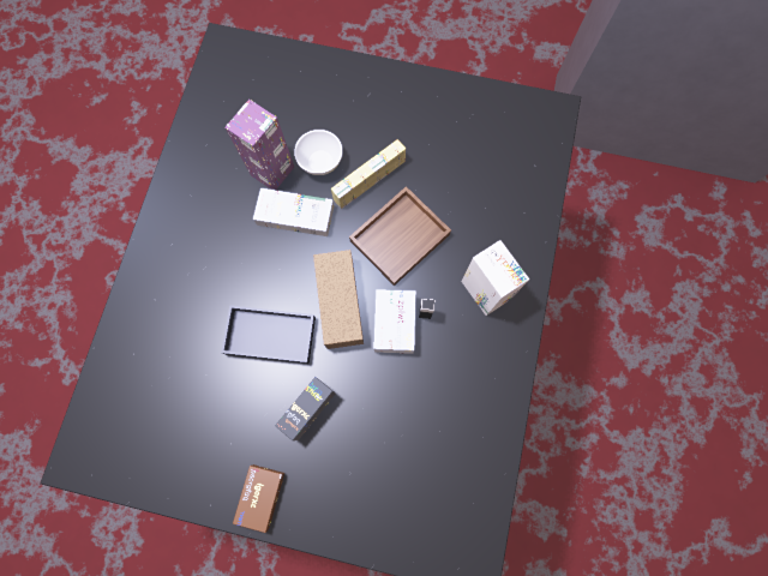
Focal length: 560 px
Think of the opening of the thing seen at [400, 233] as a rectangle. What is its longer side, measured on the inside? 130 mm
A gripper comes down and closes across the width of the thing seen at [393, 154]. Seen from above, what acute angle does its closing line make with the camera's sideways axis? 53°
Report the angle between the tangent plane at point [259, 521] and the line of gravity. 89°
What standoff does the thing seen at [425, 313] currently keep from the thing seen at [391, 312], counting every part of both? 9 mm
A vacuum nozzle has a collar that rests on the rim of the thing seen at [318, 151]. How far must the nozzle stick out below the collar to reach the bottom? 40 mm
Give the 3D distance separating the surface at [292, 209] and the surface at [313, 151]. 133 mm
